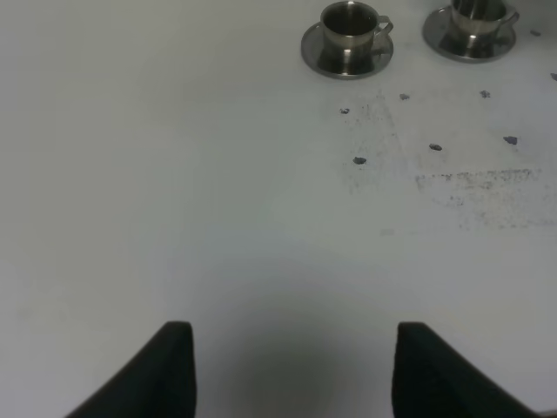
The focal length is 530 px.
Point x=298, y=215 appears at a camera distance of 431 millimetres.
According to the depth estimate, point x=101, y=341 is 368 millimetres from the camera.
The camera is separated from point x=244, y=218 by 430 millimetres.
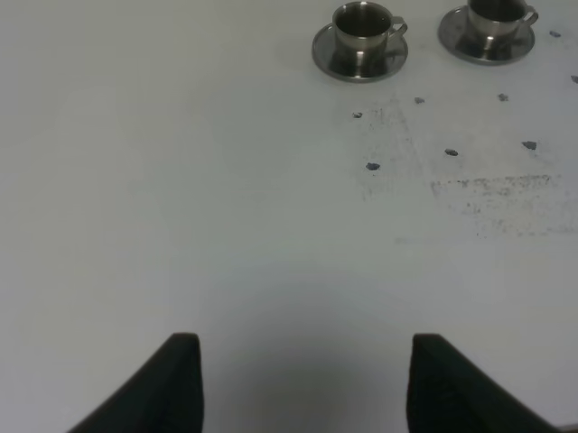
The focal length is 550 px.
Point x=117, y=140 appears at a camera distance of 488 millimetres.
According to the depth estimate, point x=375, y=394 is 350 millimetres from the camera.
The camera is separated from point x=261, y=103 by 516 millimetres.
